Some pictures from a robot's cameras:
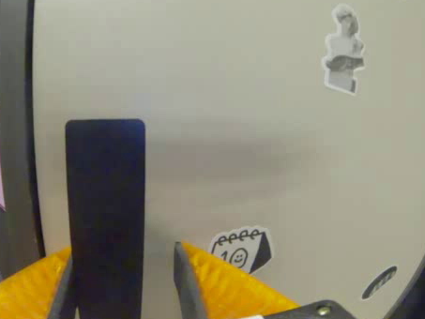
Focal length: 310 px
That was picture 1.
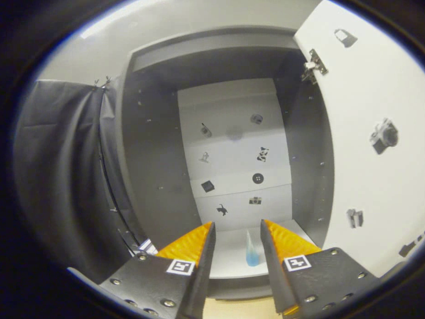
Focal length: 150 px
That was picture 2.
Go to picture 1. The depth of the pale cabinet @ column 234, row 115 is 12.6 cm.
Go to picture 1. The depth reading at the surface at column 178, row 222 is 12.9 cm.
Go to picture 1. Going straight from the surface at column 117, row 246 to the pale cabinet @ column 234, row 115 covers 7.4 cm.
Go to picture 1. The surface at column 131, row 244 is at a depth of 10.5 cm.
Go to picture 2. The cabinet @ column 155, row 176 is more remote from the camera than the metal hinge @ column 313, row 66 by 14.8 cm.
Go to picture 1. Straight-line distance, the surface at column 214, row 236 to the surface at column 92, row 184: 6.5 cm.
